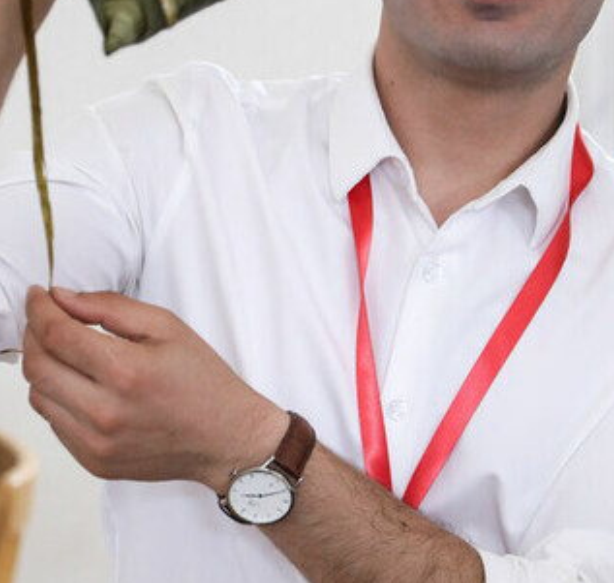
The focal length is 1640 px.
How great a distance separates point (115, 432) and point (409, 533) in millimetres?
246

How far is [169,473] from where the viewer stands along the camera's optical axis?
1.07 meters

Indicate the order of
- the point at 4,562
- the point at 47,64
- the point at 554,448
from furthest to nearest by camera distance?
1. the point at 47,64
2. the point at 4,562
3. the point at 554,448

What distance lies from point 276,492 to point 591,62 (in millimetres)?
2491

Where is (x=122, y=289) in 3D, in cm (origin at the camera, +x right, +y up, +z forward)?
(-15, 0, 134)

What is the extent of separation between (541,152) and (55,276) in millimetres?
406

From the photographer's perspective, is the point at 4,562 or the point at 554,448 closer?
the point at 554,448

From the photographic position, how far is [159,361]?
101cm

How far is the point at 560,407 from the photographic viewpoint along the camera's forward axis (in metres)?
1.28

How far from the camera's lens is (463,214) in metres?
1.32

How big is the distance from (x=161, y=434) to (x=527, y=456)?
1.19ft

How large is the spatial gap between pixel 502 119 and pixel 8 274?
1.38 feet

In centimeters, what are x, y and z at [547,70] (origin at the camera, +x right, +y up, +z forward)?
(19, 17, 127)

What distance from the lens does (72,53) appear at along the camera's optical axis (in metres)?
3.34

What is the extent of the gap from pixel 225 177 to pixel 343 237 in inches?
4.3

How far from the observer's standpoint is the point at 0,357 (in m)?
1.24

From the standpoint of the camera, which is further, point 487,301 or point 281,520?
point 487,301

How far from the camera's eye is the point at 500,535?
50.6 inches

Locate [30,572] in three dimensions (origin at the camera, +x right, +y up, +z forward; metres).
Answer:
(-0.58, -0.59, 3.44)

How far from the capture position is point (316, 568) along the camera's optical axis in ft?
3.70

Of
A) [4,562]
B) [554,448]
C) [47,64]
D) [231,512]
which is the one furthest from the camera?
[47,64]

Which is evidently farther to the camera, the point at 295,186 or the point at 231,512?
the point at 295,186

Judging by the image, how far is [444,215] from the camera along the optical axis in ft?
4.41
